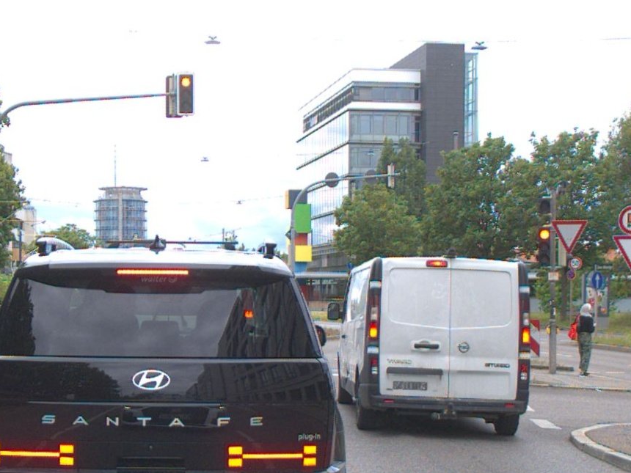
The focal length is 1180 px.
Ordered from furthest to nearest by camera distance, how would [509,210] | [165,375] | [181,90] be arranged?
[509,210] → [181,90] → [165,375]

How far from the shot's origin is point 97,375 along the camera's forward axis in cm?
509

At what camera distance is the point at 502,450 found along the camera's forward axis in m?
12.1

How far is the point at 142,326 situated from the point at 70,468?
208cm

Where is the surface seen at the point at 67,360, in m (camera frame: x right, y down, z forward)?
(-1.08, 0.51, 5.07)

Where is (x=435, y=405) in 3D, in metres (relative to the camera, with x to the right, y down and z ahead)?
(1.29, 1.76, 13.01)

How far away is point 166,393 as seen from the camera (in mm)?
5035

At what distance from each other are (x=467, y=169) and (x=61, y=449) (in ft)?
219

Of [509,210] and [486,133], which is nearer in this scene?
[509,210]

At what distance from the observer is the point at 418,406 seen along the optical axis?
42.9ft

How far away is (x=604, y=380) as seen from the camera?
26267 mm

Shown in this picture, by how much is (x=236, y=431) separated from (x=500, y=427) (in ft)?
30.3

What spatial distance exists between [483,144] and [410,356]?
187 feet

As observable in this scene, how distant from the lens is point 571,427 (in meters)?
15.2

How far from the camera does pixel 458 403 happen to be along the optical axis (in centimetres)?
1304

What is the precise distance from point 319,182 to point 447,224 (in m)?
21.5

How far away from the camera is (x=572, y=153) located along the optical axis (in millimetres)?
62158

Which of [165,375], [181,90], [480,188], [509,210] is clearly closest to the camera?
[165,375]

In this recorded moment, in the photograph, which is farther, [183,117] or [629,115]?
[629,115]

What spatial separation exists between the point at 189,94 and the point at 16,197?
5295 centimetres

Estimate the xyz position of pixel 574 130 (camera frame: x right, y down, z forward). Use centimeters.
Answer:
(1332, -522, 6339)

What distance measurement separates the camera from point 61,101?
93.9 feet

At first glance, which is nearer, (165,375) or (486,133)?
(165,375)
